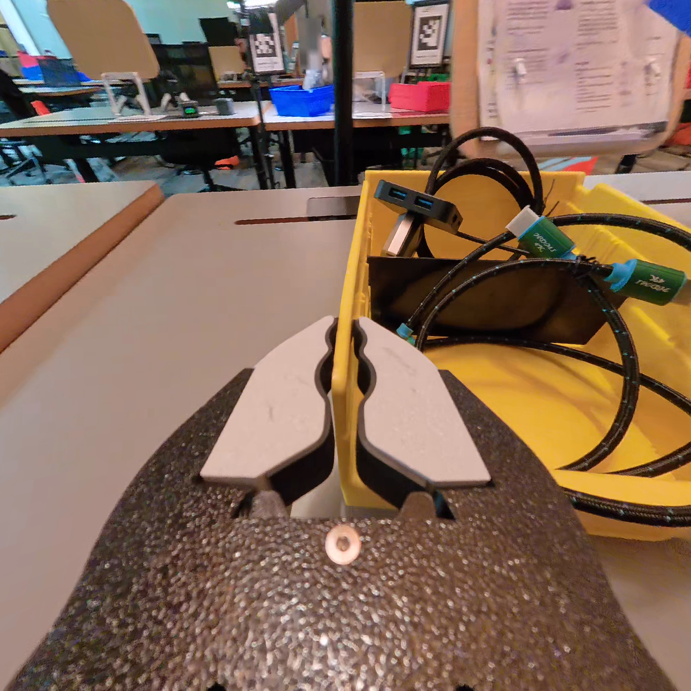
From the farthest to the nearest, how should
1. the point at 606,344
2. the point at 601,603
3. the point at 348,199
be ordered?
the point at 348,199
the point at 606,344
the point at 601,603

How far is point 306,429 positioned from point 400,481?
0.026m

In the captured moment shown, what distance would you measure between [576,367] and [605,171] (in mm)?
4405

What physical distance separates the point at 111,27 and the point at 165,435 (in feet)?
6.083

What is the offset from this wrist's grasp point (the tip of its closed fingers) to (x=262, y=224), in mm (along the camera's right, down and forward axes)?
(-133, -184, 322)

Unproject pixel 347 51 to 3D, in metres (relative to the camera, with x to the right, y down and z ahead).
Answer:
(0.003, -0.628, 0.619)

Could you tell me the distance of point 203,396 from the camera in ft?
0.738

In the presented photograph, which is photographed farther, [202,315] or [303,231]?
[303,231]

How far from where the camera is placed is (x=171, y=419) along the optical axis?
0.210m

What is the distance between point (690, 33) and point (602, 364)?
0.359m

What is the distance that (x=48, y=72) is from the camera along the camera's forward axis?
3438 mm

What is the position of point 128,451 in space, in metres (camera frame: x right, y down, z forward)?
(-0.144, 0.071, 0.193)

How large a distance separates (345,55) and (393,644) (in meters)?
0.883

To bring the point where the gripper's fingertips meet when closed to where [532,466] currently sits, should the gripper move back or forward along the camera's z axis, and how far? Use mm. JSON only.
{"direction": "back", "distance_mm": 78}

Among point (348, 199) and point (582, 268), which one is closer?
point (582, 268)

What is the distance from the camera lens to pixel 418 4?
183.3 centimetres

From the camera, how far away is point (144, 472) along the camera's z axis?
64 millimetres

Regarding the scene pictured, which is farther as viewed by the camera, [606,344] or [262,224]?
[262,224]

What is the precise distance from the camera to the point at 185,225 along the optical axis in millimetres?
466

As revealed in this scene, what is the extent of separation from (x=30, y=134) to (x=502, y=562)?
2182mm

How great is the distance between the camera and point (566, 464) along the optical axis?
0.179m

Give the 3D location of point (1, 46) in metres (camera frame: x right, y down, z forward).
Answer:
(-4.890, -4.246, 4.118)

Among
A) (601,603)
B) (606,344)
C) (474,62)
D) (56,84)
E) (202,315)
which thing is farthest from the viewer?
(56,84)

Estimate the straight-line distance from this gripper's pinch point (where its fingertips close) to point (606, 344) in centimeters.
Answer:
21.7

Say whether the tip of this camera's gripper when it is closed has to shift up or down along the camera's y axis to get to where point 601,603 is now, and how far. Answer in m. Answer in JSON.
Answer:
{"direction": "down", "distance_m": 0.052}

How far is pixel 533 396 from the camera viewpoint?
0.215 metres

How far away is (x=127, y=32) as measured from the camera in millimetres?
1186
